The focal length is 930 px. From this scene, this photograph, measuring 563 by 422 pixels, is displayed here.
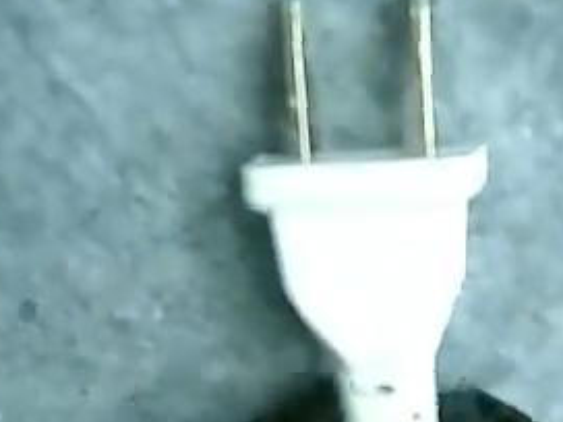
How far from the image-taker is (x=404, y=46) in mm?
95

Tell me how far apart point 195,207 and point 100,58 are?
19mm

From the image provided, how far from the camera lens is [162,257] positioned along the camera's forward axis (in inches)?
4.42

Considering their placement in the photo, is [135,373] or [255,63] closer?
[255,63]

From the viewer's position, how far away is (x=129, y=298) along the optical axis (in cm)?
11.6

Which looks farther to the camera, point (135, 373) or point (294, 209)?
point (135, 373)

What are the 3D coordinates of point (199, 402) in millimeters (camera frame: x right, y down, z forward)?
(-10, 25, 122)

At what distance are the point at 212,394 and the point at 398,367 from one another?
0.030 meters

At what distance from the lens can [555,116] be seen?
95 mm

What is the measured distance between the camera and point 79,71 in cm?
10.3

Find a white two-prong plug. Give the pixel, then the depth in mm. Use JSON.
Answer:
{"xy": [365, 228], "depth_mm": 94}

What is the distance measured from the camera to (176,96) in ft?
0.335

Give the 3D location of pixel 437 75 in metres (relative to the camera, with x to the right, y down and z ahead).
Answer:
(0.016, -0.014, 0.095)

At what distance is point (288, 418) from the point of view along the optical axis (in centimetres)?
11.1

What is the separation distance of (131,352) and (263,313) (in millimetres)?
18

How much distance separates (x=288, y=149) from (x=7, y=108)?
3.0cm

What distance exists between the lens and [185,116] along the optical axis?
103 mm
